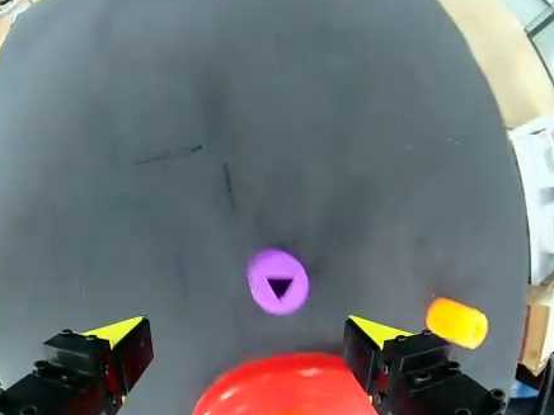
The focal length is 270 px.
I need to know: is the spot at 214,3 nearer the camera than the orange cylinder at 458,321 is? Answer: No.
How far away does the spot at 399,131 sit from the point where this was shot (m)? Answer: 0.206
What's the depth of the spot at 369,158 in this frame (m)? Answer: 0.201
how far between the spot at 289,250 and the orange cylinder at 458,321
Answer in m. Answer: 0.147
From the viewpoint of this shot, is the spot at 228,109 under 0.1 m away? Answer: No.
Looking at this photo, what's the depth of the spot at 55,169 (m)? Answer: 0.179
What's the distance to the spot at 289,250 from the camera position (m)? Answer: 0.188
